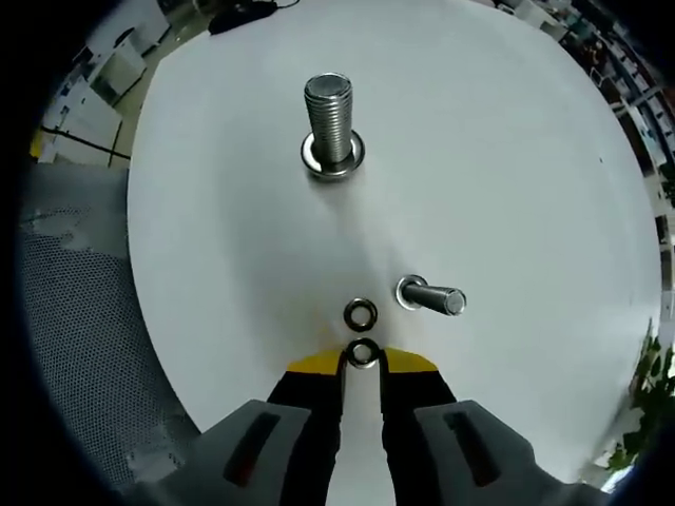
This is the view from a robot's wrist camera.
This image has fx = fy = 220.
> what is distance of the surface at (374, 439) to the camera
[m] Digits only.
0.114
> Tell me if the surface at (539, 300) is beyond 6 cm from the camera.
Yes
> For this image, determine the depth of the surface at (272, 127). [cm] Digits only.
13.6
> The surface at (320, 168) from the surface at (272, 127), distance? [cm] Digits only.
6.1
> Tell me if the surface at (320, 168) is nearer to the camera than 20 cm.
Yes
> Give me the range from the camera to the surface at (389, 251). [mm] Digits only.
128
